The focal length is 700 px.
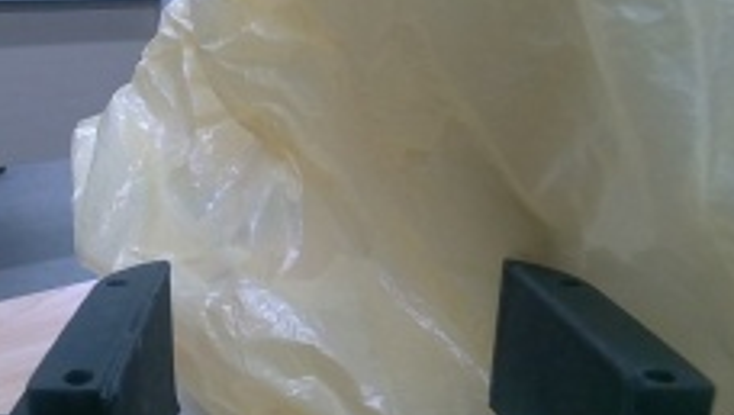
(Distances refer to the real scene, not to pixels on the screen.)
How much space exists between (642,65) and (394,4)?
0.036m

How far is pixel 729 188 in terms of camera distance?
0.092m

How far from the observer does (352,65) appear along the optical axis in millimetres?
123

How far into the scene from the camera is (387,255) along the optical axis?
0.127m

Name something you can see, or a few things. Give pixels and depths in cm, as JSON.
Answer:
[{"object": "yellow plastic bag", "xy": [548, 133], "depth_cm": 10.1}]

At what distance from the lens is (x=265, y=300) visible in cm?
12.4

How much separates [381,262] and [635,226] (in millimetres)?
45

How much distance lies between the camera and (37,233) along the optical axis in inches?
71.65

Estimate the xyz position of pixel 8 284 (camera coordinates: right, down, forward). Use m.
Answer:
(-0.869, 0.184, 1.578)

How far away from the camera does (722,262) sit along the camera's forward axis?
9.4 centimetres

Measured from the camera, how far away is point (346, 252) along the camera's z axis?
0.131m

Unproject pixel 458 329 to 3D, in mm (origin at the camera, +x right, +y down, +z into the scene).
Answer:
(15, 21, 120)

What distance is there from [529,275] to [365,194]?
0.039 m

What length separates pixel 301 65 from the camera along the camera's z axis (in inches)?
5.33

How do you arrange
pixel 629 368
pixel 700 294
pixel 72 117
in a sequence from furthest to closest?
pixel 72 117 → pixel 700 294 → pixel 629 368

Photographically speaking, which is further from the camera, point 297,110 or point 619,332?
point 297,110

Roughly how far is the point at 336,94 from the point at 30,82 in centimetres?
149.4

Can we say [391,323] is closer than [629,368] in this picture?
No
